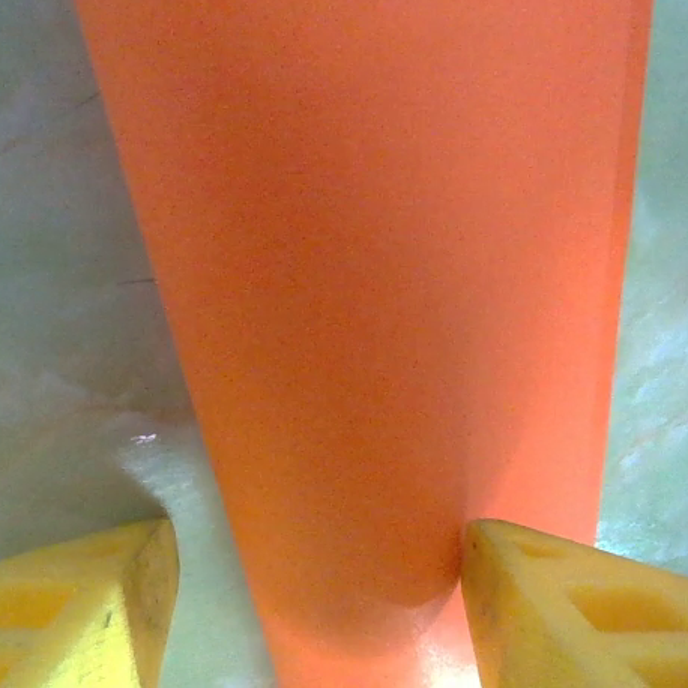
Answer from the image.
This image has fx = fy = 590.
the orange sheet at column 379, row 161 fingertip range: 5.5 centimetres
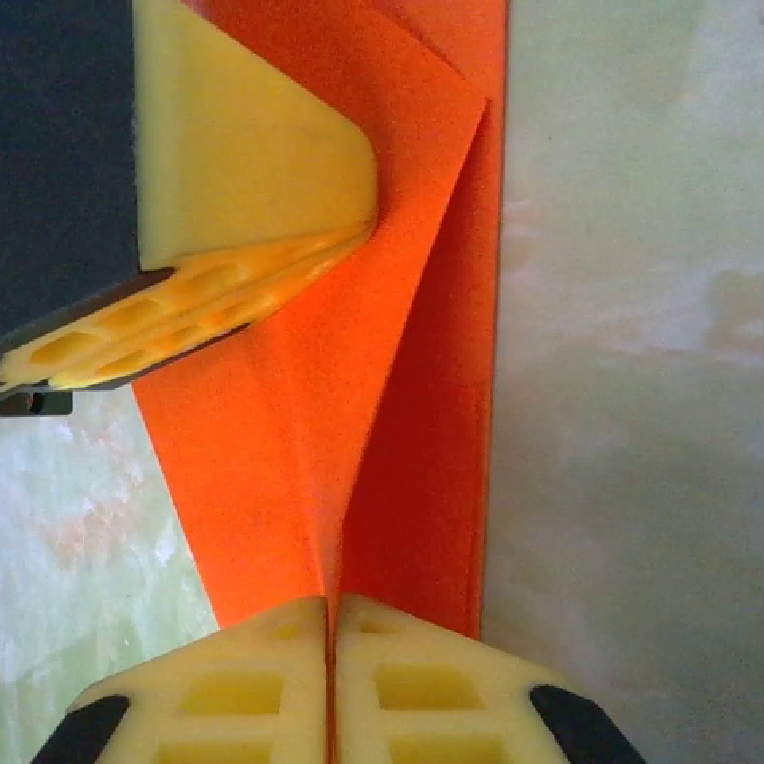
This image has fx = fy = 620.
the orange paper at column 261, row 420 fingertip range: 4.5 centimetres
